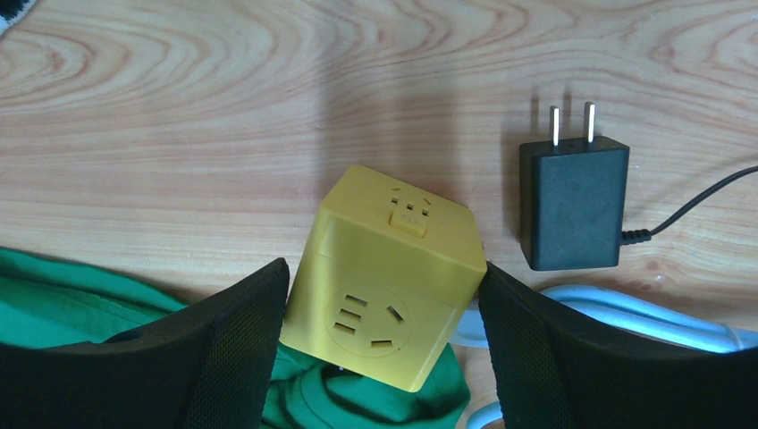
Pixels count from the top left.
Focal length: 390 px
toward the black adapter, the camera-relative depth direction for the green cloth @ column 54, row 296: closer
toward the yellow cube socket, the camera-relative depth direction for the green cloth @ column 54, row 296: closer
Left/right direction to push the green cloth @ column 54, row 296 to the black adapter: right.
